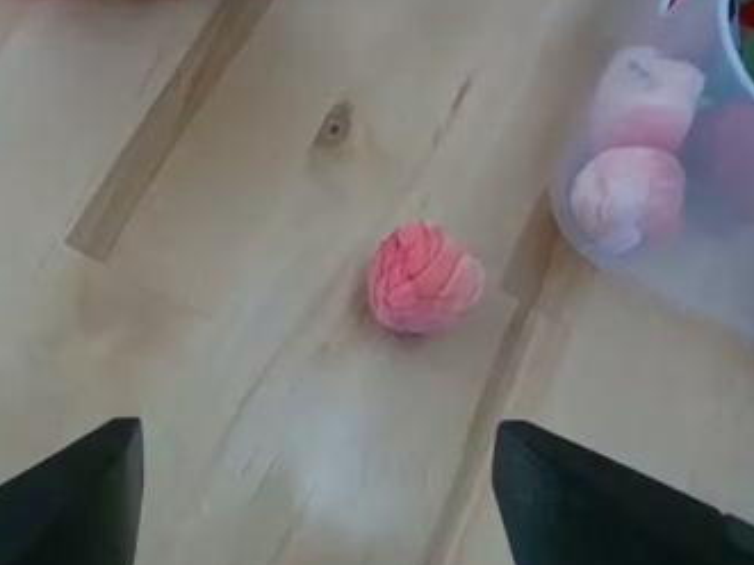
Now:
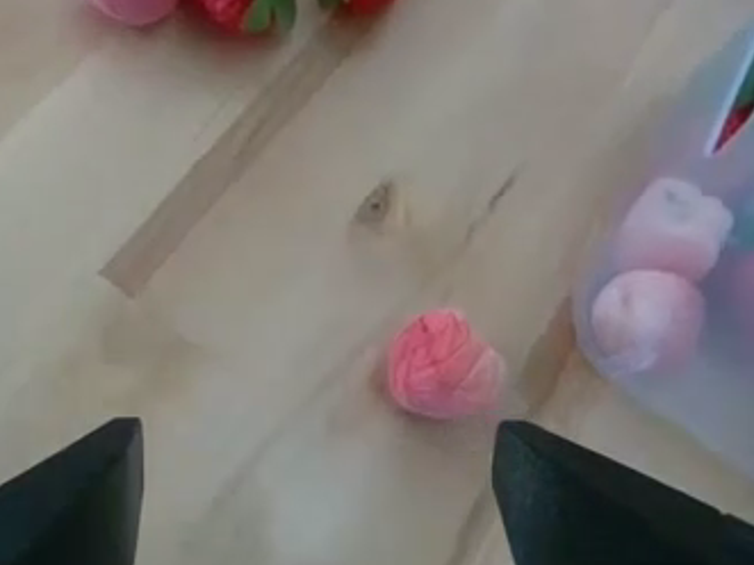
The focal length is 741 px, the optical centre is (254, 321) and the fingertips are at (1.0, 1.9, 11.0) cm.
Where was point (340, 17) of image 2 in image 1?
out of view
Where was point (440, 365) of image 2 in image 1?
[417, 279]
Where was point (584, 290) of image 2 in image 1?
[560, 178]
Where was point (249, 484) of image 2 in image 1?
[243, 428]
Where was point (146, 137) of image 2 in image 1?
[89, 99]
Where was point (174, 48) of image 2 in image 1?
[102, 4]
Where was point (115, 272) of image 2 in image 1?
[80, 239]
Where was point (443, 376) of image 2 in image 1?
[421, 289]
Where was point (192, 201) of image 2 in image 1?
[146, 156]
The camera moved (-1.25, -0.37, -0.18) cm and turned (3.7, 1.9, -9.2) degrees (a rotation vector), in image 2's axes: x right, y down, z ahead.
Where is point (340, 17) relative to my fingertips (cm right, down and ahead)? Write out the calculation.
Same point in image 1: out of view, so can't triangulate
Depth ≈ 23.2 cm
Right of the camera = (x - centre x) · depth / focal length = (340 - 254) · 23.2 / 741 = 2.7 cm
Down from the camera = (y - centre y) · depth / focal length = (17 - 321) · 23.2 / 741 = -9.5 cm
From the fingertips = (right, down, depth) - fingertips = (2.7, -9.5, 23.2) - (1.0, 1.9, 11.0) = (1.7, -11.4, 12.2) cm
Would the fingertips close on that exact spot? no
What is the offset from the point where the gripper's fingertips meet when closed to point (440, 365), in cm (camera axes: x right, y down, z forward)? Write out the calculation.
Same point in image 1: (417, 279)
Lens distortion: small
Without the rotation = (417, 279) rotated by (-3.7, -1.9, 9.2) degrees = (392, 351)
Shift in x = 392 - 440 = -48 px
Pixels from centre = 392 - 254 = 138 px
Depth = (focal length · move right - pixels from centre · move ahead) / shift = (741 · (-1.25) - 138 · (-0.18)) / (-48) = (-926.25 - (-24.84)) / (-48) = -901.41 / (-48) = 18.8 cm
Right of the camera = (x - centre x) · depth / focal length = (440 - 254) · 18.8 / 741 = 4.7 cm
Down from the camera = (y - centre y) · depth / focal length = (365 - 321) · 18.8 / 741 = 1.1 cm
From the fingertips = (right, down, depth) - fingertips = (4.7, 1.1, 18.8) - (1.0, 1.9, 11.0) = (3.7, -0.8, 7.8) cm
Would the fingertips close on that exact spot? no
